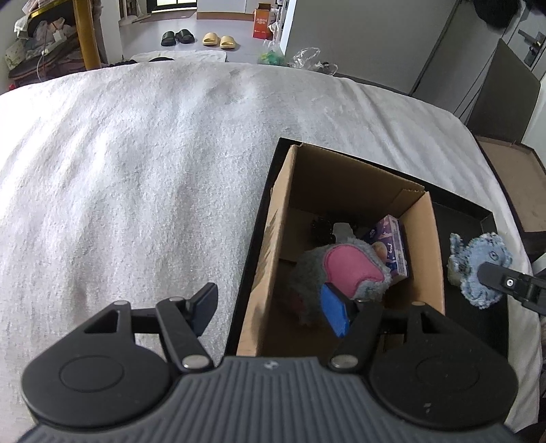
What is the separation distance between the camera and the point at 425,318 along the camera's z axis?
80 millimetres

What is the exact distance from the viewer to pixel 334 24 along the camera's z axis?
996 millimetres

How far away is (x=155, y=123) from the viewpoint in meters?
0.356

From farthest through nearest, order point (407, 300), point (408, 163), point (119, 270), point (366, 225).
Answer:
point (408, 163), point (366, 225), point (119, 270), point (407, 300)

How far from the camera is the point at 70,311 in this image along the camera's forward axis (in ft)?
0.640

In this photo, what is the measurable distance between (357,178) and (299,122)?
0.216 meters

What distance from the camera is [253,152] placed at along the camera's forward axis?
342mm

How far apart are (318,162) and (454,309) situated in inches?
10.44

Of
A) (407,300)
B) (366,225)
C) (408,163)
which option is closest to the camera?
(407,300)

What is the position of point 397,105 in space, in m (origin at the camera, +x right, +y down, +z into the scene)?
(0.294, -0.284, 0.488)

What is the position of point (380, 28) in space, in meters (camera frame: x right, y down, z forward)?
(0.607, -1.102, 0.983)

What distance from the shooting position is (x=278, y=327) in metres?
0.220

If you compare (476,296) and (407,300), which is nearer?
(476,296)

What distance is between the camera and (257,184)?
1.025 feet

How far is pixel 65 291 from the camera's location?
204 millimetres

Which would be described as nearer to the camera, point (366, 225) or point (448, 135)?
point (366, 225)

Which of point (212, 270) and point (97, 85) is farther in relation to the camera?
point (97, 85)

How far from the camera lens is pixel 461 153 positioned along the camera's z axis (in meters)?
0.442

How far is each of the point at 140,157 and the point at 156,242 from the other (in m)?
0.144

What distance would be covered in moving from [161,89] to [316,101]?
0.989ft

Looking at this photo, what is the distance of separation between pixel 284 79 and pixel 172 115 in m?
0.246

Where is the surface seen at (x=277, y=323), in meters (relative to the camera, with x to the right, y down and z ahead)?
(0.007, 0.088, 0.222)

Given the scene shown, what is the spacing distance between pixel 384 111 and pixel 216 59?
4.049 feet
